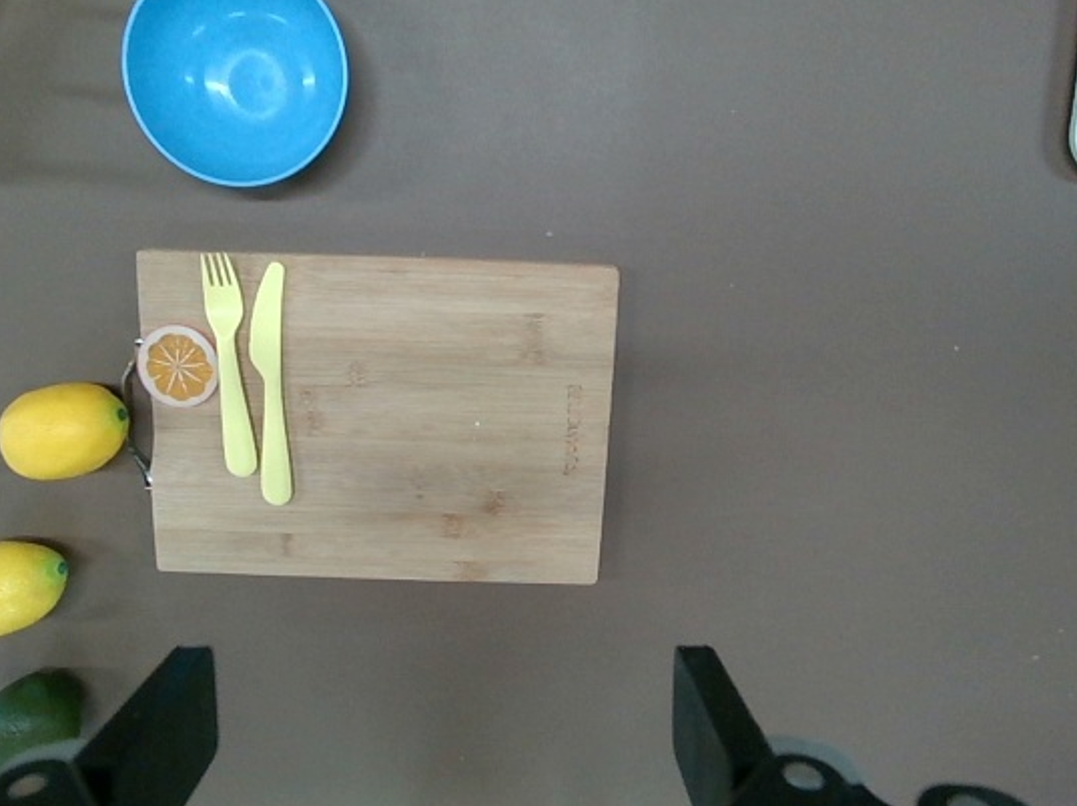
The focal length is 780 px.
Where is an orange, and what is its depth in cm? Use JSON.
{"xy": [175, 355], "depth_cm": 53.6}
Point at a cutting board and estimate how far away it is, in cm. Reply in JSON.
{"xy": [446, 381], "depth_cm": 54.7}
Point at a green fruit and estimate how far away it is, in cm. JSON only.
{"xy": [33, 712], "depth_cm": 55.8}
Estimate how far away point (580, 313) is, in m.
0.538
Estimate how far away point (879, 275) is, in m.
0.546
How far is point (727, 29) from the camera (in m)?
0.511
